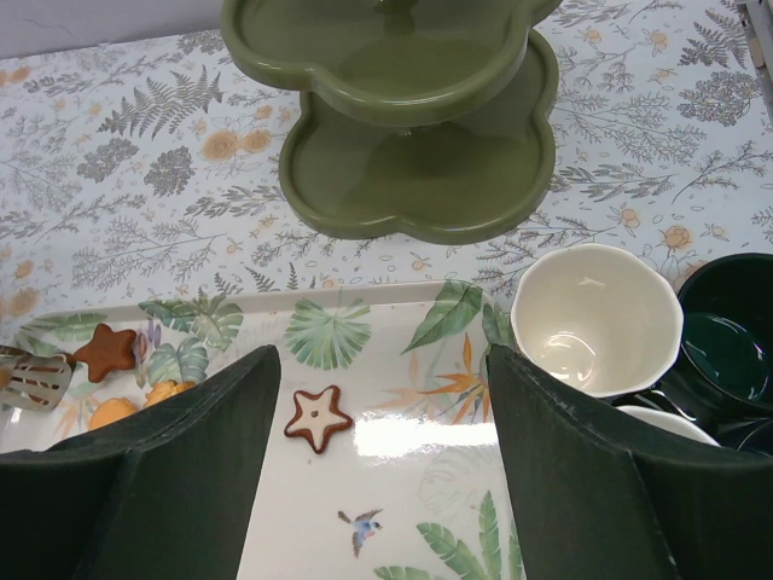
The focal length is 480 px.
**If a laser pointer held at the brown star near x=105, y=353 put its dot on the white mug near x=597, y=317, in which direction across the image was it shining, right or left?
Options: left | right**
right

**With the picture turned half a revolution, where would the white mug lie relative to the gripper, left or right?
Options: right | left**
left

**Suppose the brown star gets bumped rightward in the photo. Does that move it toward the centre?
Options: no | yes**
yes

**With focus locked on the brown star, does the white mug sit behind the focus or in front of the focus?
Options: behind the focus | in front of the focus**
in front of the focus

